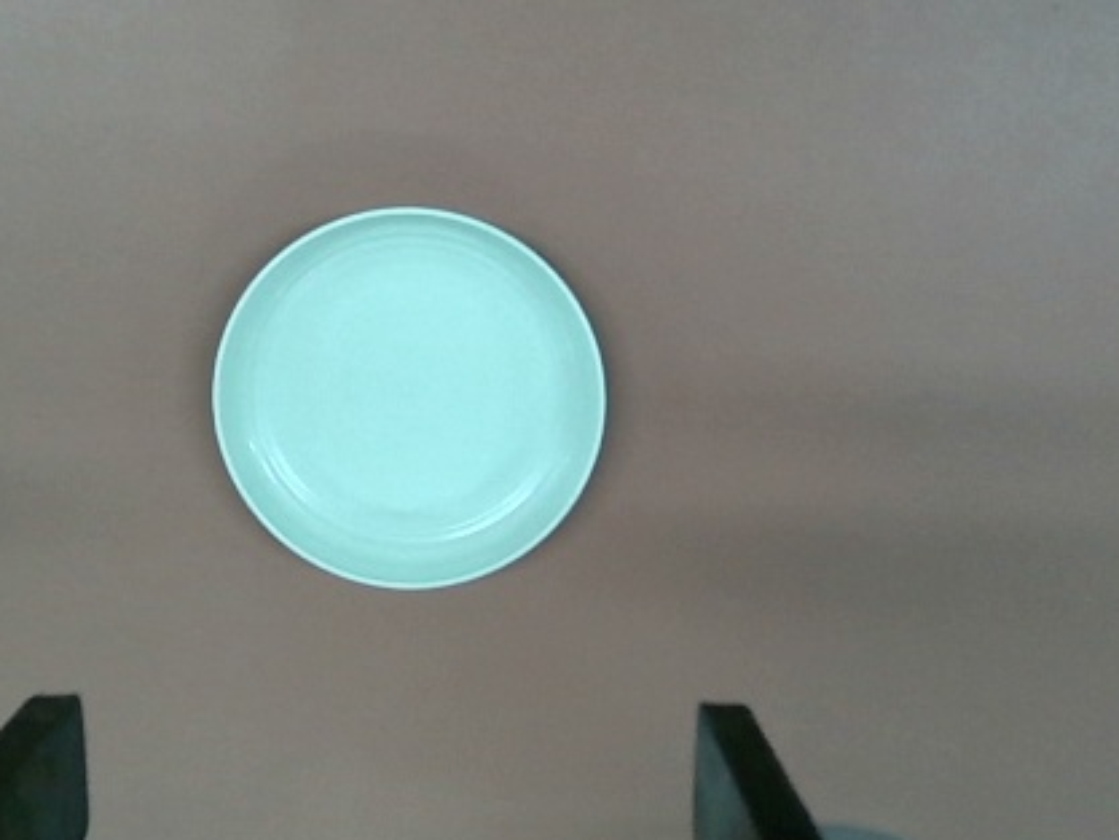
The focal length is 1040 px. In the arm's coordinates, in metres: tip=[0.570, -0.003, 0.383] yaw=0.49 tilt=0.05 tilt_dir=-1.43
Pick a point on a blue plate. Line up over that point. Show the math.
Blue plate: at (411, 371)
Where the gripper would land: (453, 342)
Offset right in the image ≈ -0.022 m
Offset up in the image ≈ -0.016 m
Image right, in the arm's axes = (cos(yaw), sin(yaw)) = (cos(0.49), sin(0.49)) = (0.882, 0.471)
Image up, in the arm's axes = (-sin(yaw), cos(yaw)) = (-0.471, 0.882)
Move = offset right × image right + offset up × image up = -0.022 × (0.882, 0.471) + (-0.016) × (-0.471, 0.882) = (-0.012, -0.024) m
Target = tip + move = (0.570, -0.003) + (-0.012, -0.024) = (0.558, -0.027) m
Length of the move = √((-0.012)² + (-0.024)²) = 0.027 m
Lined up before moving (within 0.02 m)? 0.027 ≥ 0.02, so no
